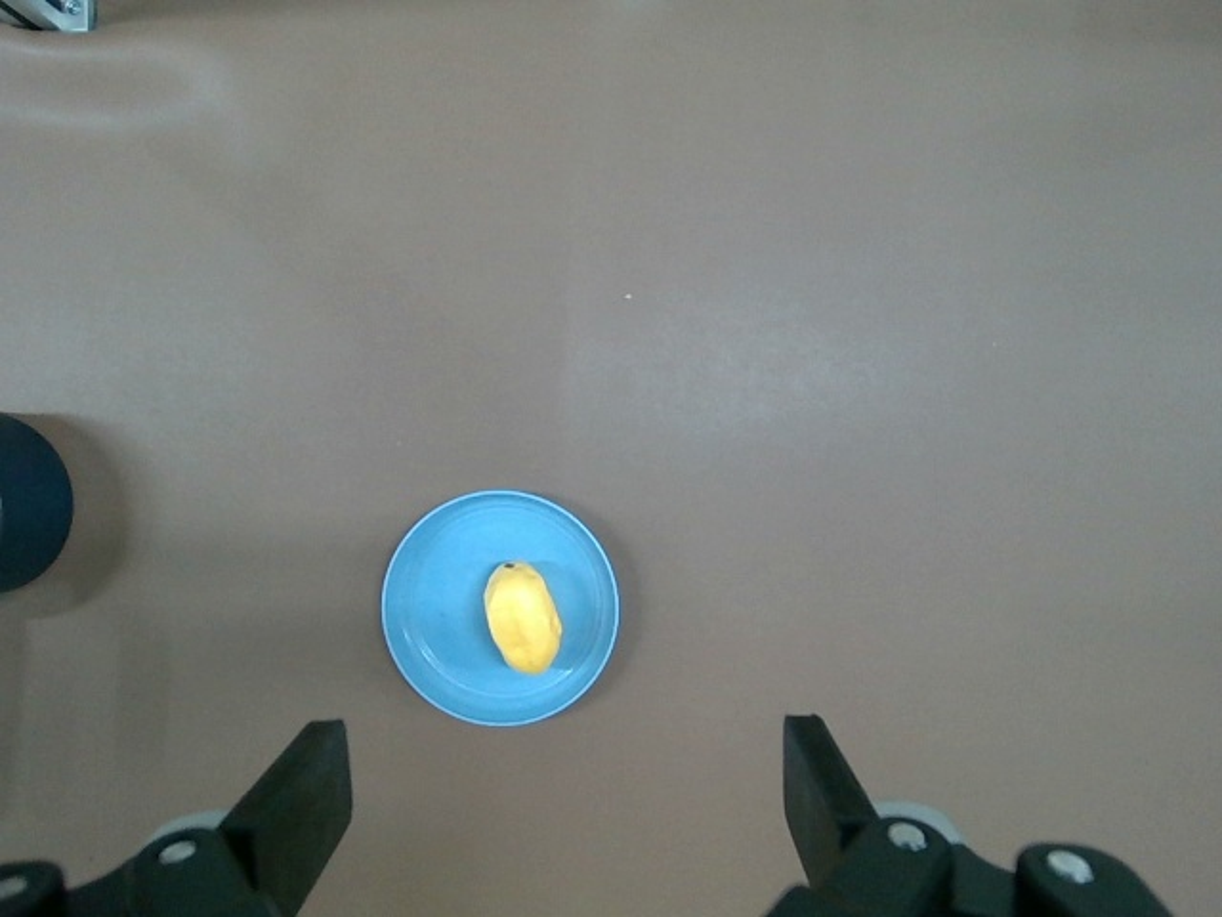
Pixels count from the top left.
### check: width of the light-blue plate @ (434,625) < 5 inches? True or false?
false

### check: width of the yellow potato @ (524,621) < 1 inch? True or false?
false

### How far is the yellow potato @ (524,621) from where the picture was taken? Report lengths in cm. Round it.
57 centimetres from the camera.

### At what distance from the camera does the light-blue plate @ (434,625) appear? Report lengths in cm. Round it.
The light-blue plate @ (434,625) sits about 63 centimetres away.

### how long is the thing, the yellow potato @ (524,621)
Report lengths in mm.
I make the yellow potato @ (524,621) about 90 millimetres.

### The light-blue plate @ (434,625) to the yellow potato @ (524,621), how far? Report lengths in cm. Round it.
Somewhere around 10 centimetres.

